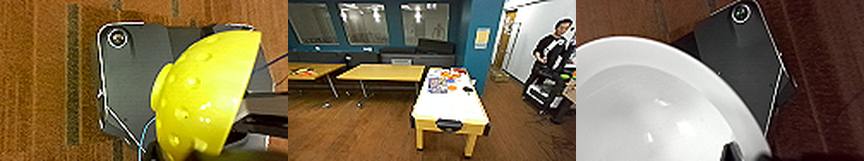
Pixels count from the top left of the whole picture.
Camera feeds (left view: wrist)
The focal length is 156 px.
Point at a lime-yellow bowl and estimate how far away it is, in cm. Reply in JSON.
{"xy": [206, 95], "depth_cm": 8.0}
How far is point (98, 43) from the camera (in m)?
0.452
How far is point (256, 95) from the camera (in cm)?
25.0
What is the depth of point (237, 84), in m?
0.076
